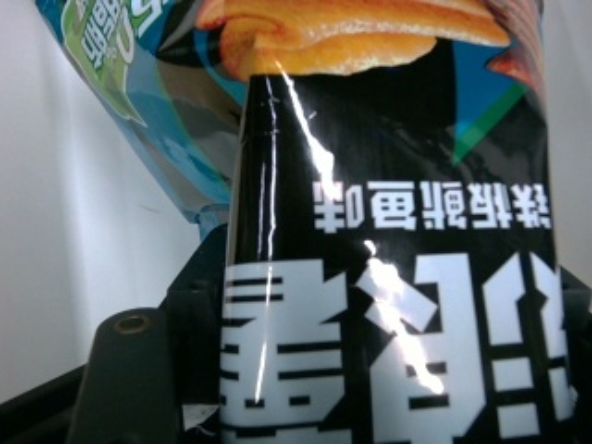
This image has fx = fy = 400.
Is it the case that the spot at 324,76 lies farther from the camera than the spot at 82,239? Reply YES or NO.
Answer: NO.
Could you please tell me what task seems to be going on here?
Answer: Gripping or picking up a packaged item.
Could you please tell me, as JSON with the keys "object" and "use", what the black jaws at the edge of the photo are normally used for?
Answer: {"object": "gripper jaws", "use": "grasping and holding objects"}
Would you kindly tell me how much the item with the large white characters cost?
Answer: Sorry, I can't tell its price from the photo.
Tell me if the black snack bag @ 387,278 is nearer to the camera than 3 cm. Reply YES or NO.
Answer: NO.
